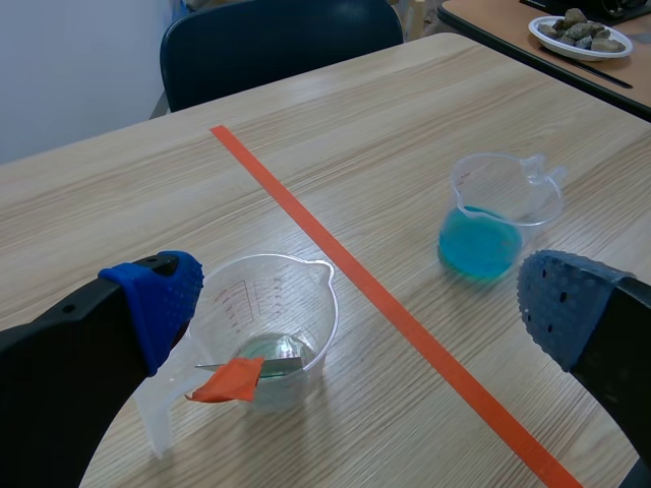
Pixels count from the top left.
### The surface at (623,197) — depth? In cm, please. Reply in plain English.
46.9 centimeters from the camera.

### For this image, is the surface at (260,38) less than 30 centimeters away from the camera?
no

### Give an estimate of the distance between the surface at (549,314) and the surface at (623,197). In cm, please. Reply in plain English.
They're about 48.1 centimeters apart.

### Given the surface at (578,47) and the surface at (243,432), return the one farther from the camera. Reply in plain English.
The surface at (578,47) is more distant.

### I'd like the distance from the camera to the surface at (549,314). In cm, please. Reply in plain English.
Roughly 9.7 centimeters from the viewpoint.

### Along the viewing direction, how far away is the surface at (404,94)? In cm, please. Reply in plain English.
Depth: 59.9 centimeters.

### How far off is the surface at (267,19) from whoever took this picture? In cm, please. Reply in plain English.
I'd estimate 59.5 centimeters.

